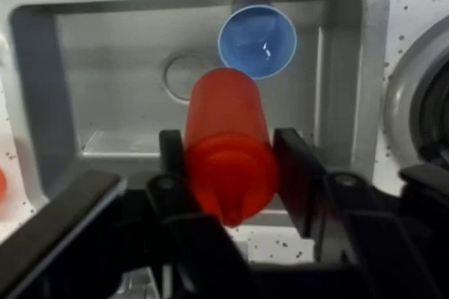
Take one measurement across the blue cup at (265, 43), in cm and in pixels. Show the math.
Actual size ≈ 5.0 cm
Edges: (223, 24), (294, 57)
Size in the image = √((294 − 223)² + (57 − 24)²) = 78 px
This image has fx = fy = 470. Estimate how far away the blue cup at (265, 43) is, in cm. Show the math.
Distance = focal length × actual size / size in the image = 470 × 5.0 / 78 = 30.1 cm
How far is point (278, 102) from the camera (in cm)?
37.6
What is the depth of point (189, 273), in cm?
8.7
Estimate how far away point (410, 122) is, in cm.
27.9
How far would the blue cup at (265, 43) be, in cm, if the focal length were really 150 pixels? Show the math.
Distance = focal length × actual size / size in the image = 150 × 5.0 / 78 = 9.6 cm
